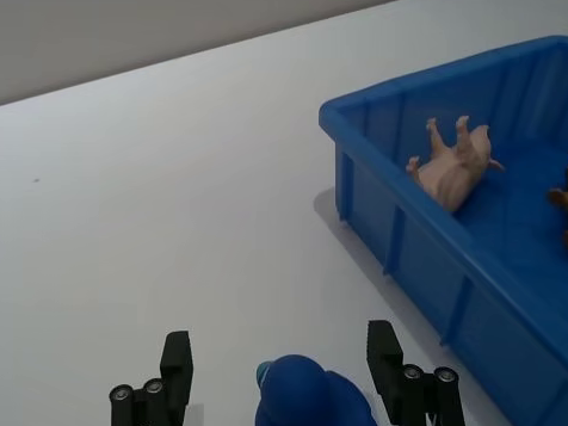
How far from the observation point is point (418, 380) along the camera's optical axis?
159 millimetres

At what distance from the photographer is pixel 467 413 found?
0.202 meters

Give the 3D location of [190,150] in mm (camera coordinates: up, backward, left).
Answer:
(46, -342, 69)

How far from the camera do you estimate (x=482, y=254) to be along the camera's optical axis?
173mm

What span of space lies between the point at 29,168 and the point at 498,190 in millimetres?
318

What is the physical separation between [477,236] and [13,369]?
248mm

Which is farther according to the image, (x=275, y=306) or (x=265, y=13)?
(x=265, y=13)

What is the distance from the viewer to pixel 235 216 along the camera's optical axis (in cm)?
29.2

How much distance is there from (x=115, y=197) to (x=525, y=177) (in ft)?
0.861

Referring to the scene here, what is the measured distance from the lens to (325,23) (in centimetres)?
50.0

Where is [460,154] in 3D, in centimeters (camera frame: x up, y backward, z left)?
(3.2, -26.1, -9.6)

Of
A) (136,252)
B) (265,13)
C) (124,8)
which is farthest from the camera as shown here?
(265,13)

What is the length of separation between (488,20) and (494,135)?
0.813 feet

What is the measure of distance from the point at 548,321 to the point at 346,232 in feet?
0.448

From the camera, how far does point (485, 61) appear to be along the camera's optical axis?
268mm

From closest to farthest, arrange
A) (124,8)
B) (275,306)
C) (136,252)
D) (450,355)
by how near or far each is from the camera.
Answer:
(450,355), (275,306), (136,252), (124,8)

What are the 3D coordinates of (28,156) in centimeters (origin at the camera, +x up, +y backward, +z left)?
(4.2, -34.0, 19.3)

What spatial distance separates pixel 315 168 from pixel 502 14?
329 mm

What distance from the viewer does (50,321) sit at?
23.8 centimetres

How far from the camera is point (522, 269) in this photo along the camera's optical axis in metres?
0.249

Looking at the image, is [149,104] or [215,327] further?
[149,104]

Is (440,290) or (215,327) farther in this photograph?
(215,327)

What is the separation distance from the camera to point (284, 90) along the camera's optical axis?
0.402 m
